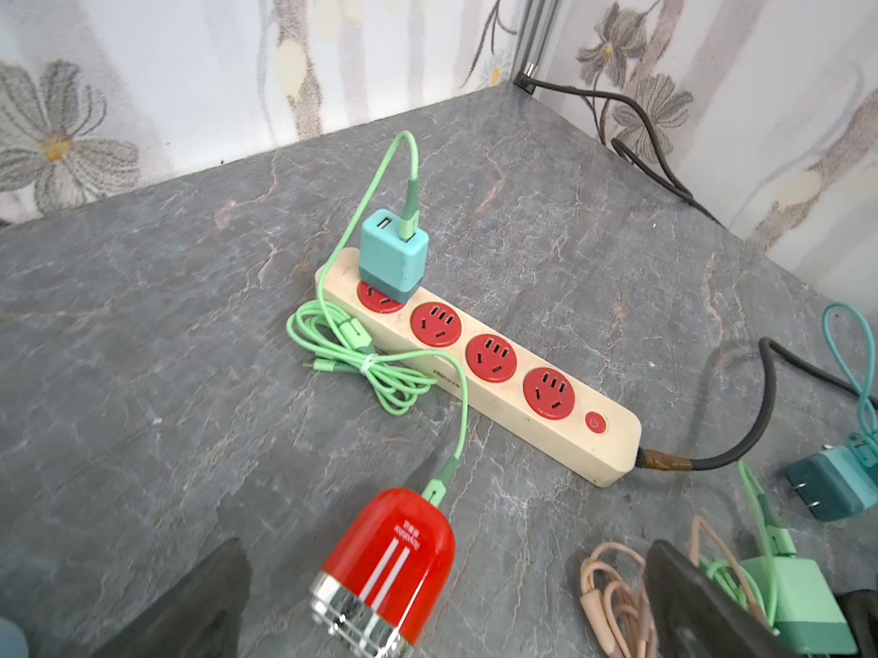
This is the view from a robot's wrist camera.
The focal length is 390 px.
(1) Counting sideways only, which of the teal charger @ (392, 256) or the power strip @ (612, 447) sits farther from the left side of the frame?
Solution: The power strip.
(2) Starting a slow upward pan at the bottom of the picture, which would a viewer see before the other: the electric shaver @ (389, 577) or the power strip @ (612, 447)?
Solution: The electric shaver.
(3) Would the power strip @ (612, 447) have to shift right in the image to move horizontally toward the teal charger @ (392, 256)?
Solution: No.
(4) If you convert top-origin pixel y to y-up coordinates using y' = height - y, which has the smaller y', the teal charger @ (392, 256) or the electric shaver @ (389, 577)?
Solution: The electric shaver.
